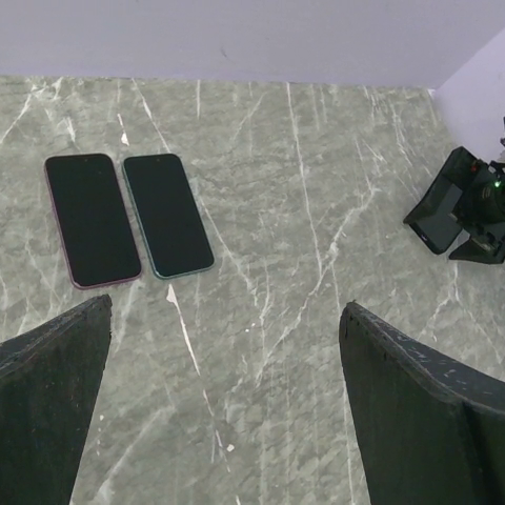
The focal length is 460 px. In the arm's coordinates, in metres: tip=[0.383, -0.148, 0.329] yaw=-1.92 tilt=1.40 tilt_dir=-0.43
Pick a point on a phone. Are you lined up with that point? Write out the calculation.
Phone: at (81, 178)
Going straight down, the gripper lands at: (90, 427)
Error right in the image ~ -0.051 m
Error up in the image ~ 0.242 m
Image right, in the arm's axes = (cos(yaw), sin(yaw)) = (cos(-1.92), sin(-1.92)) = (-0.342, -0.940)
Image up, in the arm's axes = (-sin(yaw), cos(yaw)) = (0.940, -0.342)
Move = error right * image right + error up * image up = -0.051 * (-0.342, -0.940) + 0.242 * (0.940, -0.342) = (0.245, -0.035) m
New position = tip + move = (0.383, -0.148) + (0.245, -0.035) = (0.628, -0.183) m
Length of the move = sqrt(0.245**2 + (-0.035)**2) = 0.247 m
Lined up (within 0.02 m)? 0.247 >= 0.02, so no
